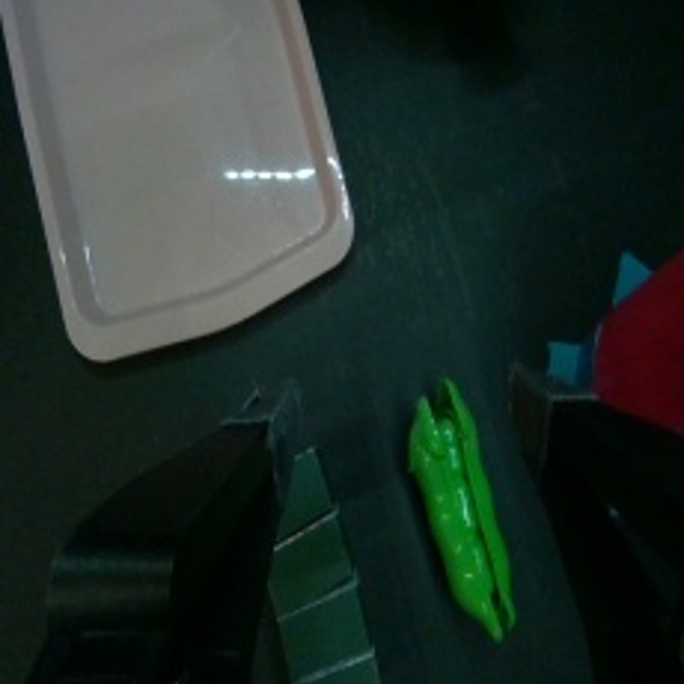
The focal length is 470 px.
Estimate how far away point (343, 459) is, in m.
0.243
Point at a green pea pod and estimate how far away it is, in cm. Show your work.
Pixel: (444, 456)
Edges: (429, 520), (493, 504)
Span in the image = √((493 − 429)² + (520 − 504)²) = 66 px
Real span ≈ 3.1 cm
Depth = focal length × real span / span in the image = 470 × 3.1 / 66 = 22.1 cm
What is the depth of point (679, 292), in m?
0.171
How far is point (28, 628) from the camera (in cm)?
21.4
